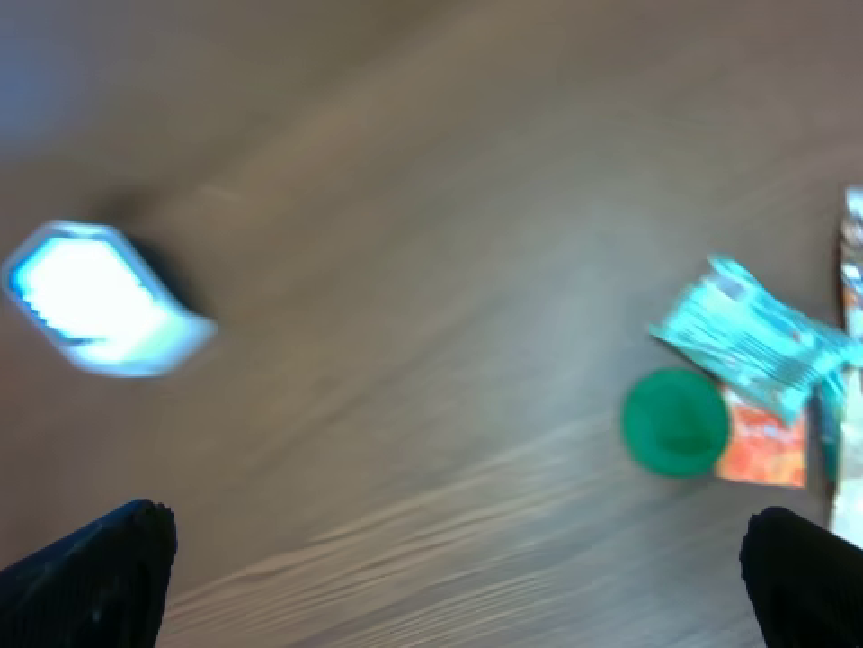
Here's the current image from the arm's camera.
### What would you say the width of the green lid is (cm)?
6.2 centimetres wide.

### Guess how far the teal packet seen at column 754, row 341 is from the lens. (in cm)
39.4 centimetres or so.

